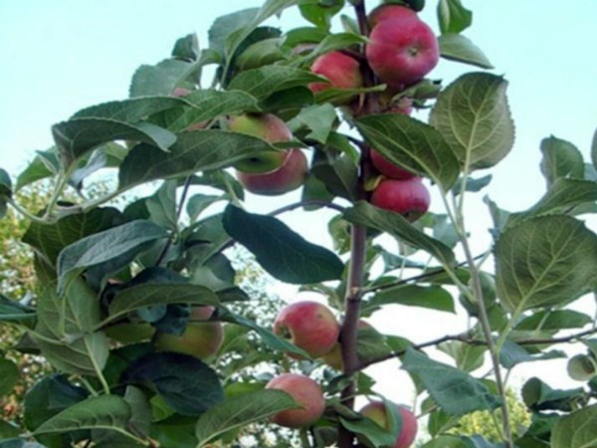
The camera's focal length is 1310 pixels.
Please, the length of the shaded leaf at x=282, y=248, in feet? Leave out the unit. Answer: 0.4
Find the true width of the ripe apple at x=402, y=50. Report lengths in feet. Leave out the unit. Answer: 0.2
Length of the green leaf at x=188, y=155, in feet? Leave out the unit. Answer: 0.4
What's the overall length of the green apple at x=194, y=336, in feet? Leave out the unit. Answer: 0.2
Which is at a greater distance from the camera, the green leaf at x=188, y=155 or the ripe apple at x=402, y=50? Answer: ripe apple
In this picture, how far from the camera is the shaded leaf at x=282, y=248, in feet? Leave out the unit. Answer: 3.9
